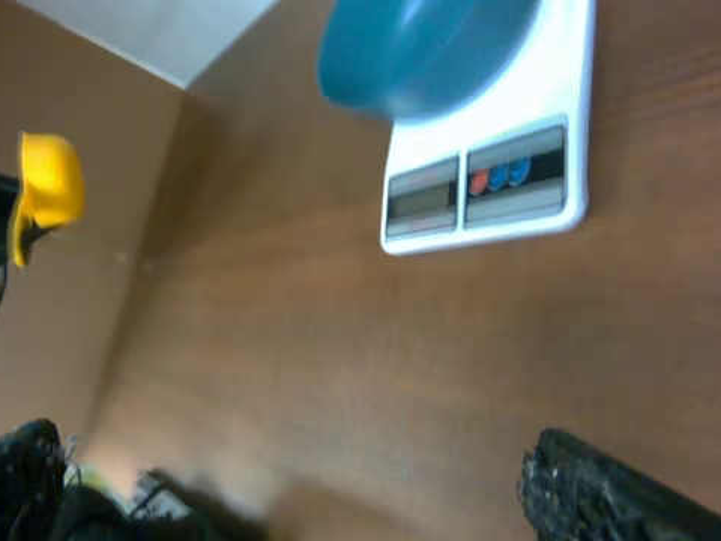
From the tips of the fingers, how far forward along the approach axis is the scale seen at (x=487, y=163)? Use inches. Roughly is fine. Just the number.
10
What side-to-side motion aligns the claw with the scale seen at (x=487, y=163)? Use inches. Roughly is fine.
right: 5
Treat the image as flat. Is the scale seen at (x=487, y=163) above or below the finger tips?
above
